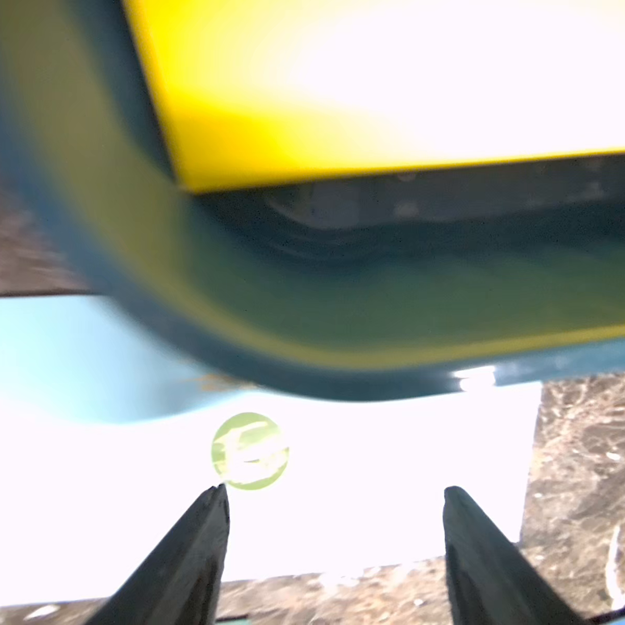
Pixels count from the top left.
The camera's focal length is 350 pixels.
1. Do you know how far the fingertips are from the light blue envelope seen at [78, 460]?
approximately 8.9 cm
